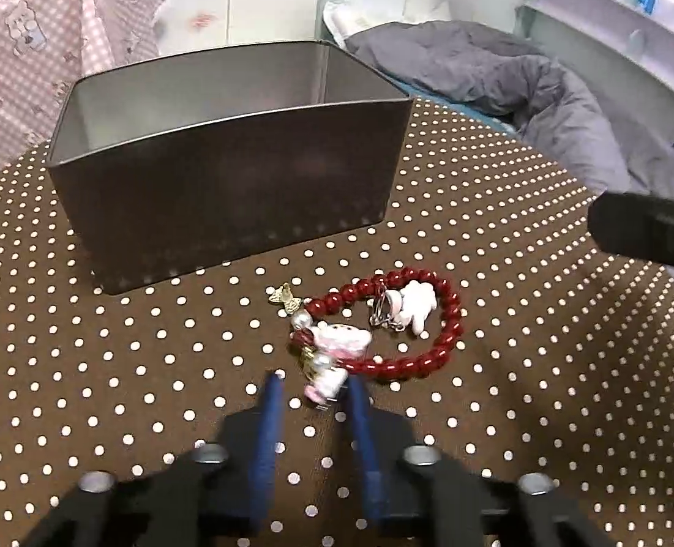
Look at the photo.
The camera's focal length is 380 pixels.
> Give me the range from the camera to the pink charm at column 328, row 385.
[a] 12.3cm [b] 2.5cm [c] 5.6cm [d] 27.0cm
a
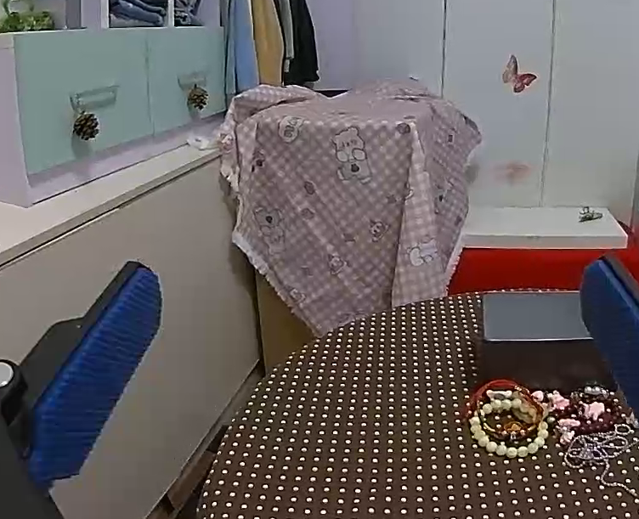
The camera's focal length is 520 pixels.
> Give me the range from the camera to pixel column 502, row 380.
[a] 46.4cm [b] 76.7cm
a
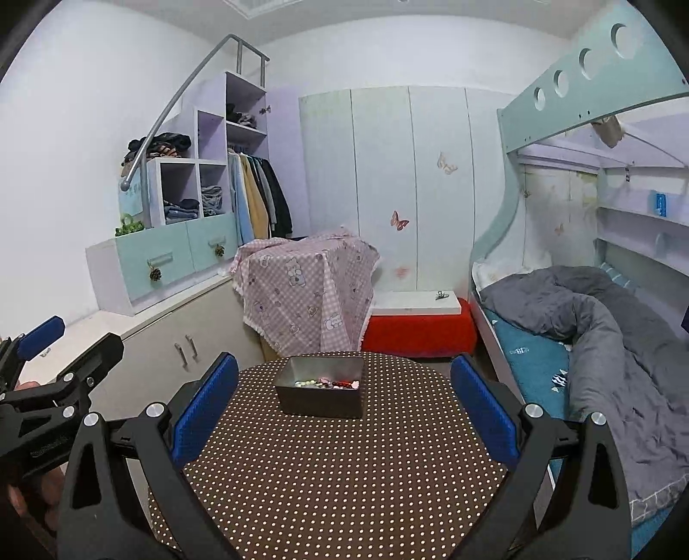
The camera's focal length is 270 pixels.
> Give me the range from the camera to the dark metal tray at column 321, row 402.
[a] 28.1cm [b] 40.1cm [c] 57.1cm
b
